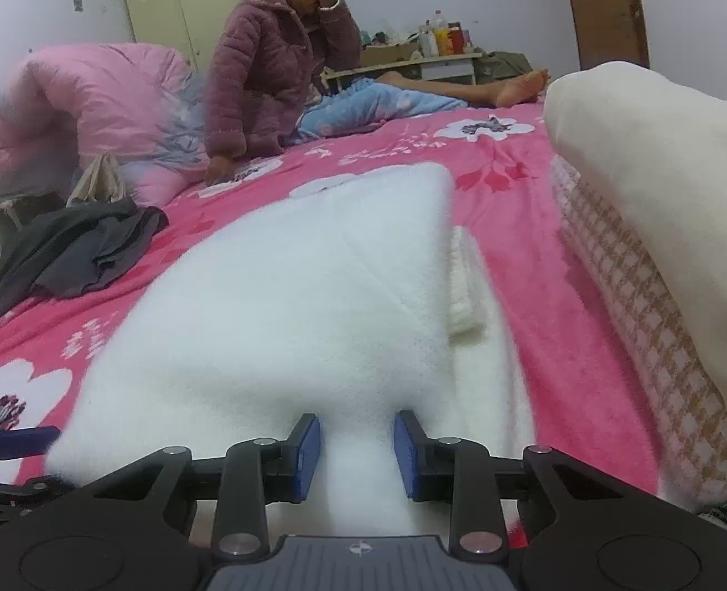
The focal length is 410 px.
camera to the spot at pixel (505,380) distance pls
Roughly is fine.
=> About 0.15 m.
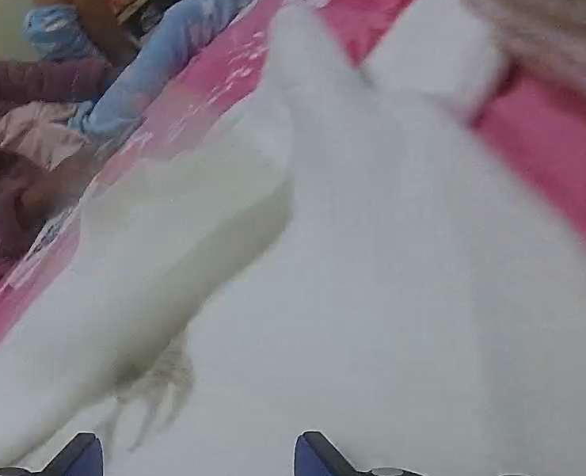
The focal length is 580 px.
camera to the spot at pixel (64,193) distance pls
Roughly is fine.
=> About 0.92 m.
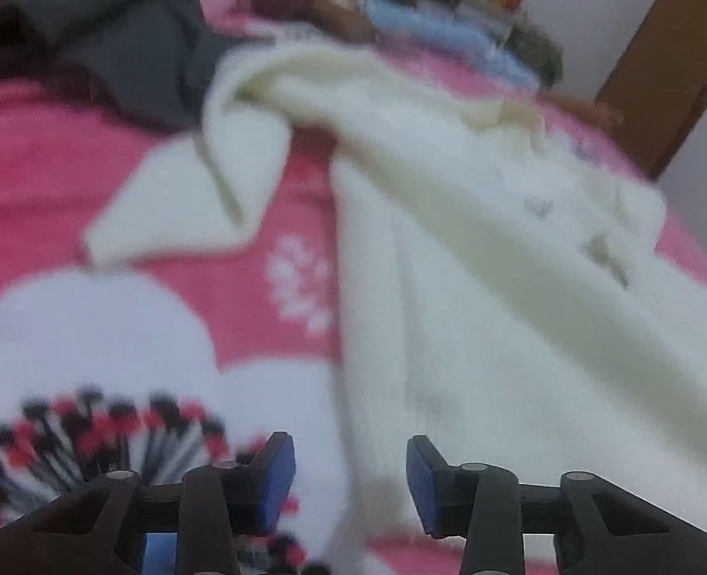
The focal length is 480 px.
camera to the spot at pixel (195,375) distance pls
Roughly is fine.
=> About 0.19 m.
